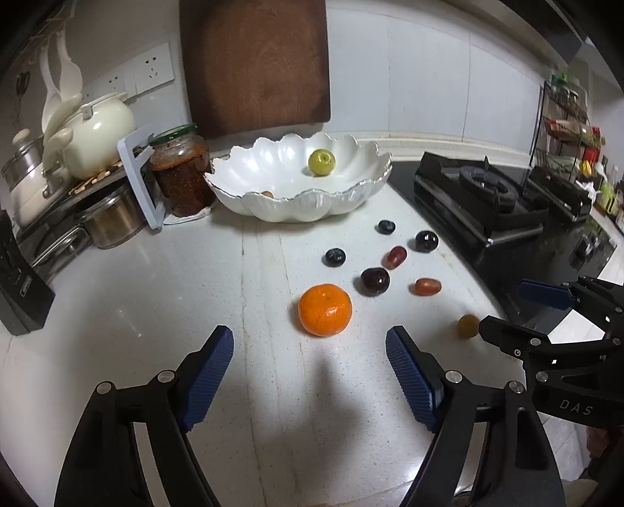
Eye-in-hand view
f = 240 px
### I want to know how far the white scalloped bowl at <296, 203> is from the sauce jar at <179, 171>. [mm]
~199 millimetres

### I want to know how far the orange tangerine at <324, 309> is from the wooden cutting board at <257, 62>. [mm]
~426 millimetres

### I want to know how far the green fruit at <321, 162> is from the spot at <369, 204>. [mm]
~113 millimetres

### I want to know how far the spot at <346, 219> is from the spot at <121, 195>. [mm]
~361 millimetres

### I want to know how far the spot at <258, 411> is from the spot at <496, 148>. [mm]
~890 millimetres

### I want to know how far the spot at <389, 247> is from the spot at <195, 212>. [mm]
~304 millimetres

